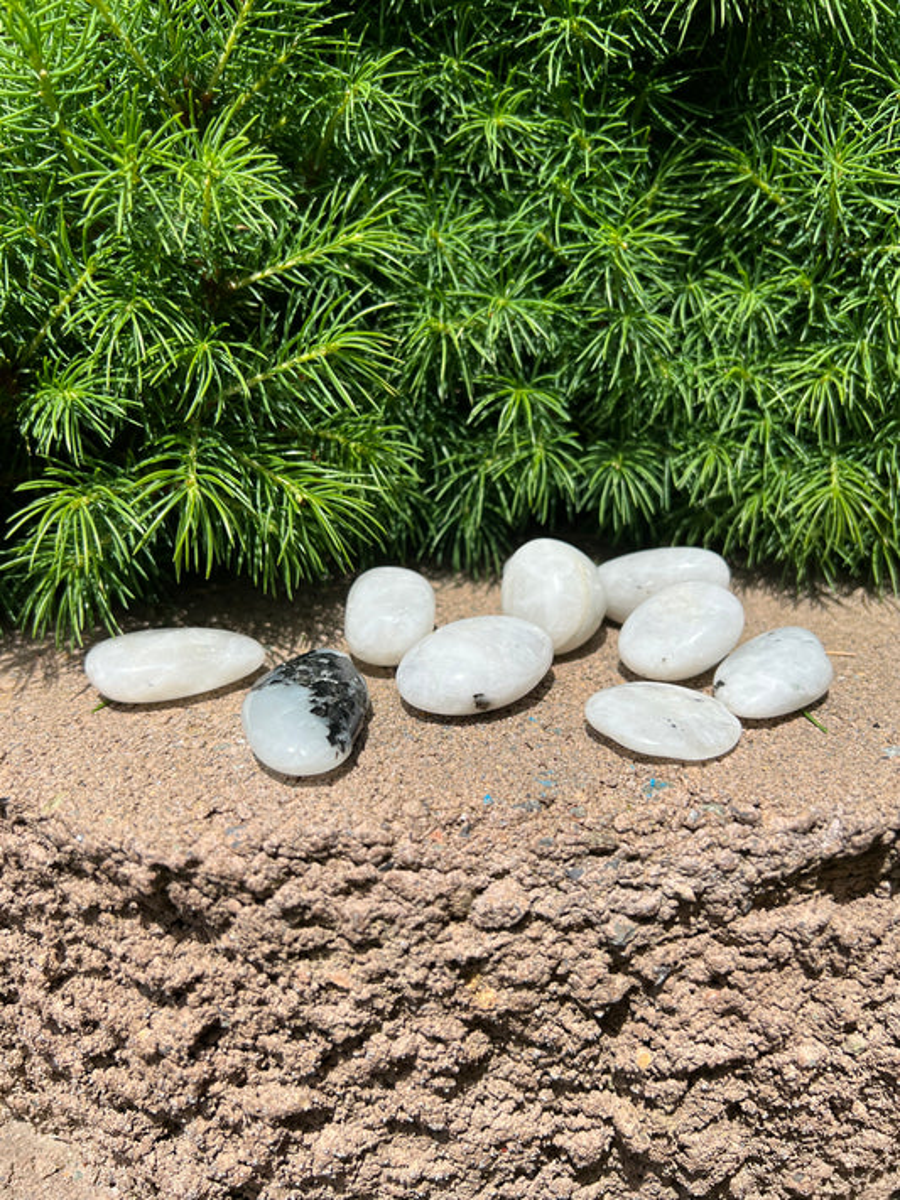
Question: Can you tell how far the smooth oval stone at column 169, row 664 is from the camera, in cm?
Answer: 35.6 cm.

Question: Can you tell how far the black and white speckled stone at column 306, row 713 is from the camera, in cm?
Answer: 33.7 cm.

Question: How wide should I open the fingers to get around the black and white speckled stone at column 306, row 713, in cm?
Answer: 2.3 cm.

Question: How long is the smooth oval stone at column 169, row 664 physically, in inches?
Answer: 1.5 in.

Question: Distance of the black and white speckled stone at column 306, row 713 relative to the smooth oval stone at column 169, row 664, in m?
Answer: 0.037 m.

